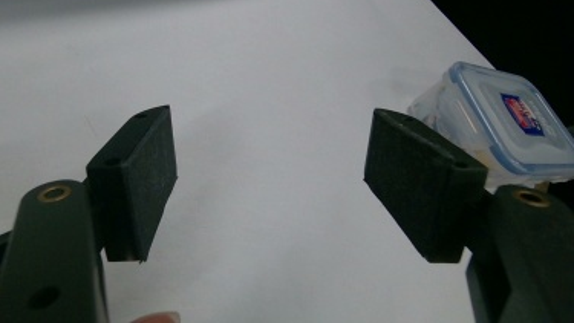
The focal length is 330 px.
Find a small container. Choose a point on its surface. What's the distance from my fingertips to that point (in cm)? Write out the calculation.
Where the fingertips would meet: at (279, 145), depth ~ 11.2 cm
Small container: at (496, 118), depth ~ 23.3 cm
Ahead = object depth - fingertip depth = 23.3 - 11.2 = 12.1 cm
Right of the fingertips ~ 16.5 cm
Down from the fingertips ~ -1.7 cm
Total distance = sqrt(ahead**2 + right**2 + down**2) = sqrt(12.1**2 + 16.5**2 + (-1.7)**2) = 20.5 cm
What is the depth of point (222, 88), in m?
0.202
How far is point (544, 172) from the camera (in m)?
0.227
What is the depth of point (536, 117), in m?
0.260
